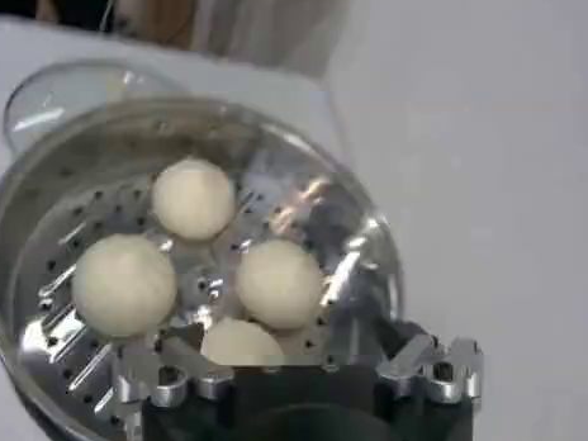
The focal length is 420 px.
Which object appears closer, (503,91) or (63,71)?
(503,91)

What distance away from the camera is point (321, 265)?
14.86 inches

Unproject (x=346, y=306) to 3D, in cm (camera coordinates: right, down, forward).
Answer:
(4.4, 7.3, 35.6)

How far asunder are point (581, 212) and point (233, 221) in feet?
0.988

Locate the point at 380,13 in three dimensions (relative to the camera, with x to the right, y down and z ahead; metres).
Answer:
(0.137, -0.329, 0.670)

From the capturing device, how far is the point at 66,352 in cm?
27.9

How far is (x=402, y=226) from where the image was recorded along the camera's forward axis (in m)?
0.591

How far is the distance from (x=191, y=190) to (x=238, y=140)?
7.6 centimetres

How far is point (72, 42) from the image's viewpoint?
720 mm

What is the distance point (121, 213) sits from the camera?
0.358 meters

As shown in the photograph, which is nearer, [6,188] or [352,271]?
[6,188]

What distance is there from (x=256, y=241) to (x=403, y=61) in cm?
38.3

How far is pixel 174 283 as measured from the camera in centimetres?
30.9

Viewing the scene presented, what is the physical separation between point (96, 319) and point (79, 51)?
62.1 centimetres

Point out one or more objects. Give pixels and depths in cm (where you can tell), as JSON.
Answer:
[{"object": "shiny steamer", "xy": [3, 230], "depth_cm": 26.1}, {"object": "glass cover", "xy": [71, 84]}]

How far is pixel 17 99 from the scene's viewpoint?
59.9cm

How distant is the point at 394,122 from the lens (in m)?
0.621

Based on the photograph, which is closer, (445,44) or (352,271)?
(352,271)
